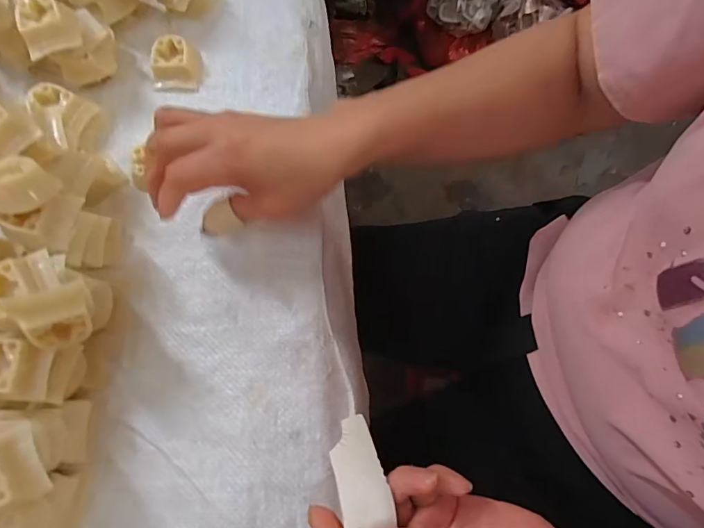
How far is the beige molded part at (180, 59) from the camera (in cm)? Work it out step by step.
Edge pixels: (176, 34), (176, 91)
Real size: about 4.7 cm
Size in pixels = 91 - 34 = 57 px
Focal length: about 420 px
Depth = focal length * real size / size in pixels = 420 * 4.7 / 57 = 34.6 cm
